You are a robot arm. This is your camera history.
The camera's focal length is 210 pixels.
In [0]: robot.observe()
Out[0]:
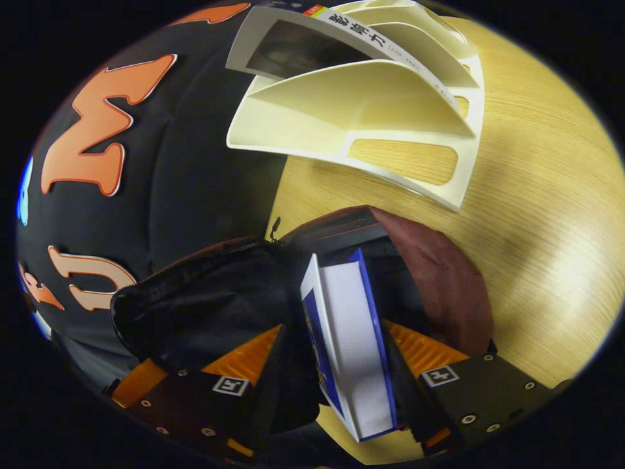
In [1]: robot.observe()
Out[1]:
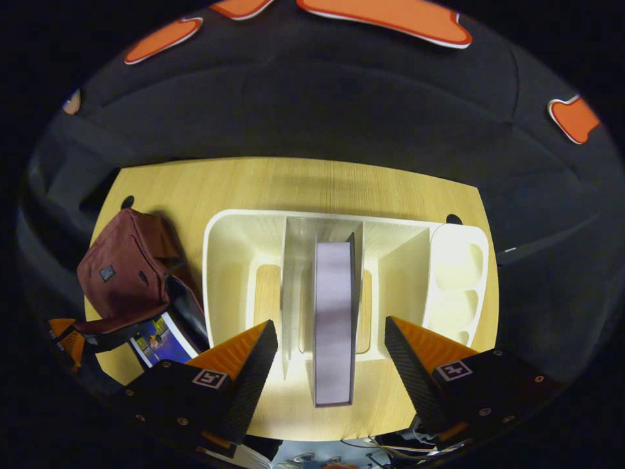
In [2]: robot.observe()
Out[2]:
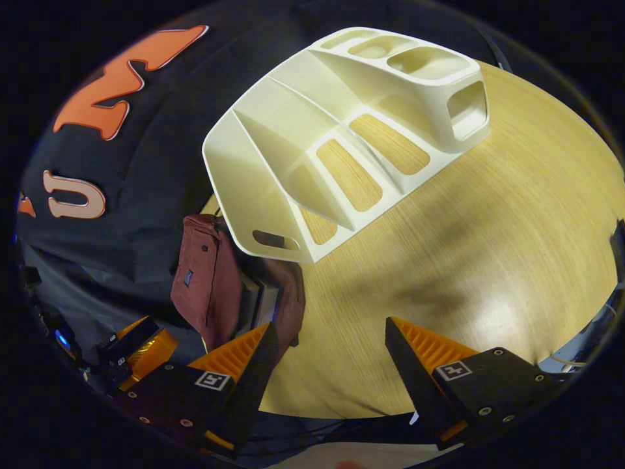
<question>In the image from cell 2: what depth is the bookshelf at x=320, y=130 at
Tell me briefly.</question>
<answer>Around 0.331 metres.</answer>
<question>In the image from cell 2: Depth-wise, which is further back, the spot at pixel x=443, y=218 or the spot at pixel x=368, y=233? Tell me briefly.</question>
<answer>It would be the spot at pixel x=368, y=233.</answer>
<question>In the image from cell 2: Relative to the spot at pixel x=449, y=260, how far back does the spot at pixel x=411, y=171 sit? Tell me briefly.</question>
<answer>Looks like 0.043 metres.</answer>
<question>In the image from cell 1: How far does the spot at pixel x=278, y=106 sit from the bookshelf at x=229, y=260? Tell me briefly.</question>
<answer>About 0.250 metres apart.</answer>
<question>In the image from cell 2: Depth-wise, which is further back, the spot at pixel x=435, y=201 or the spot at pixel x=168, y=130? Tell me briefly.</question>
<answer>The spot at pixel x=168, y=130, it's more distant.</answer>
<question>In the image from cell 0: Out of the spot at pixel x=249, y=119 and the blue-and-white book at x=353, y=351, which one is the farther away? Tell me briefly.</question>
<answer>I think the spot at pixel x=249, y=119.</answer>
